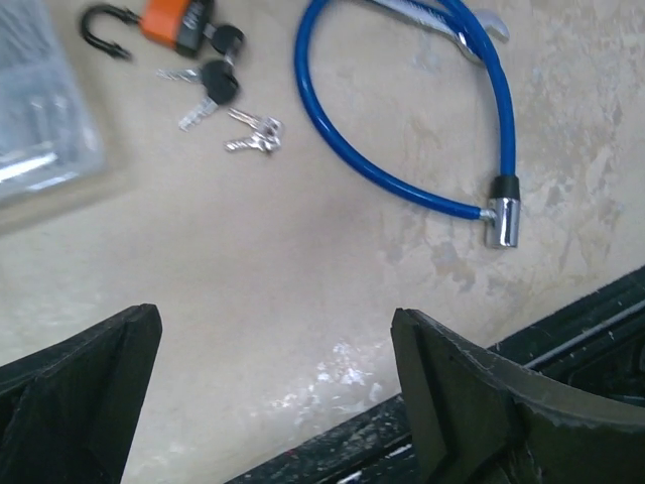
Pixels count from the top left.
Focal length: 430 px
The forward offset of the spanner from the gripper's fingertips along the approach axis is 0.317 meters.
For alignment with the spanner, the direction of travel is right.
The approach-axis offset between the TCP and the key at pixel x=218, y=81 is 0.218 meters.
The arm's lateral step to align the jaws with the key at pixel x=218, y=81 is 0.049 meters left.
